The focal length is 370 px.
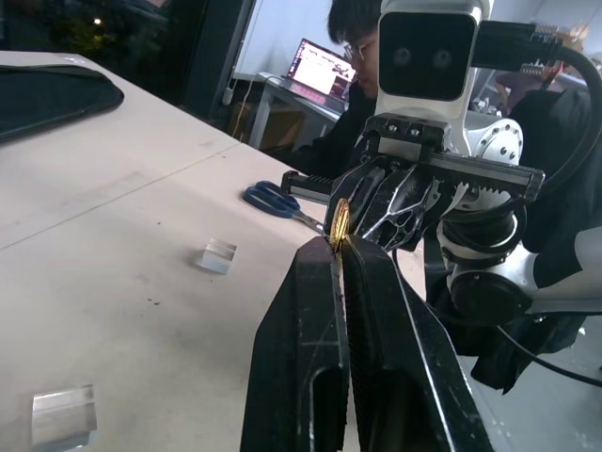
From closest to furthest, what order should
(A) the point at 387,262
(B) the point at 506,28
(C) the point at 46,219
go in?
(A) the point at 387,262, (B) the point at 506,28, (C) the point at 46,219

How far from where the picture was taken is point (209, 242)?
375mm

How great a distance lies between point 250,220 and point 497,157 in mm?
299

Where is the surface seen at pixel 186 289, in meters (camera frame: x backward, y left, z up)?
(-0.331, 0.102, -0.056)

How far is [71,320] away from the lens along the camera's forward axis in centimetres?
26.2

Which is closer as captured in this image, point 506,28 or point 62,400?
point 506,28

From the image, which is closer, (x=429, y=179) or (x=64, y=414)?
(x=429, y=179)

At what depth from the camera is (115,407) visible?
8.93 inches

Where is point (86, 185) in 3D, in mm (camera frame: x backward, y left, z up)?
(-392, 229, 44)

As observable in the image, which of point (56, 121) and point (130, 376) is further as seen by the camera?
point (56, 121)

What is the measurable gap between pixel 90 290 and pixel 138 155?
0.25 metres

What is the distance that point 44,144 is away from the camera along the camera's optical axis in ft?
1.38

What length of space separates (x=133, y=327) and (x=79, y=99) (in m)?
0.37

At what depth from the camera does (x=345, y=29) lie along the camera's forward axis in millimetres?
852

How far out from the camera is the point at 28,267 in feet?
0.93

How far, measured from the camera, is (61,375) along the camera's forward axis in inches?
9.03

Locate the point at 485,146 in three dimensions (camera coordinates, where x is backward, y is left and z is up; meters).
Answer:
(-0.237, -0.118, 0.052)

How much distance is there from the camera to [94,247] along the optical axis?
0.33m

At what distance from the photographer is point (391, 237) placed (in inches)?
6.14

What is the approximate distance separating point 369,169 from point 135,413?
8.06 inches

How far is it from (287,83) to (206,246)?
1.26 metres

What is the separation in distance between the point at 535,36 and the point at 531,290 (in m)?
0.24

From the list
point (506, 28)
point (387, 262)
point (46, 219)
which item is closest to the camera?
point (387, 262)
